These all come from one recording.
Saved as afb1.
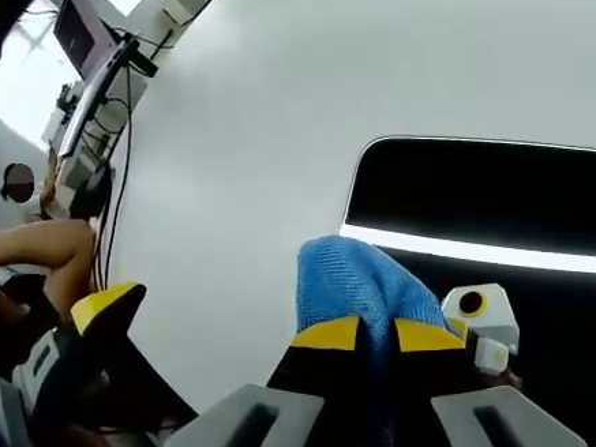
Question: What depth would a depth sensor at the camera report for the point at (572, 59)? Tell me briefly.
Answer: I'd estimate 10.3 cm.

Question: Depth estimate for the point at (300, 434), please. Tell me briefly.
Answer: That's 5.3 cm.

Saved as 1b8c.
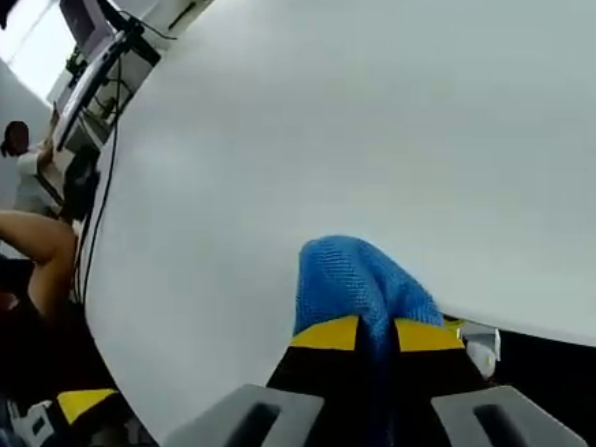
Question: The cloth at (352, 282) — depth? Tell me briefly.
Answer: The camera is 10.9 cm from the cloth at (352, 282).

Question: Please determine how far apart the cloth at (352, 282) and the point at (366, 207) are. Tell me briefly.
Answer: approx 6.2 cm

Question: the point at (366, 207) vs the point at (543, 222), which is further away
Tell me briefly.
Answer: My answer is the point at (366, 207).

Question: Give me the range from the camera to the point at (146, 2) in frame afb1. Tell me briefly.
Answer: I'd estimate 269.9 cm.

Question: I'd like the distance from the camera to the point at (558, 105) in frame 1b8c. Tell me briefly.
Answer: I'd say 11.3 cm.

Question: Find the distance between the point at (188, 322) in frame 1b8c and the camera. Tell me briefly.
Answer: Around 19.9 cm.

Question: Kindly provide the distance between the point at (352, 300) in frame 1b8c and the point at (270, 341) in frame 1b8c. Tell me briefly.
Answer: roughly 7.8 cm

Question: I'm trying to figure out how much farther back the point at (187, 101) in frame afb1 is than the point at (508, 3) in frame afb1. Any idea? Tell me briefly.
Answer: It's 20.5 cm farther away.

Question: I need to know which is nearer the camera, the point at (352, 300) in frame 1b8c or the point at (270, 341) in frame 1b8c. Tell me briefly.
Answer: The point at (352, 300) in frame 1b8c is the nearer one.

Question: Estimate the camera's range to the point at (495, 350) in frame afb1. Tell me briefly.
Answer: That's 9.3 cm.

